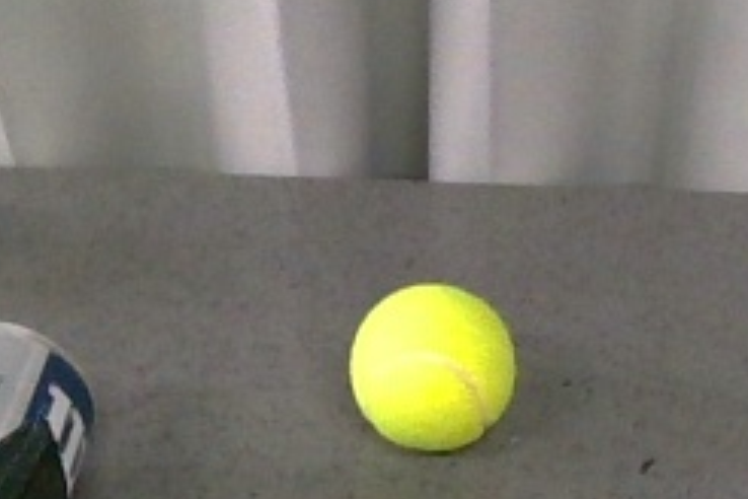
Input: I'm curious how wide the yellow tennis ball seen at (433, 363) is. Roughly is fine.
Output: 0.06 m
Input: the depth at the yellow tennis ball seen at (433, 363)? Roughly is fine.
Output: 0.47 m
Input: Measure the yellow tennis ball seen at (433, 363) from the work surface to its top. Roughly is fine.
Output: 0.06 m
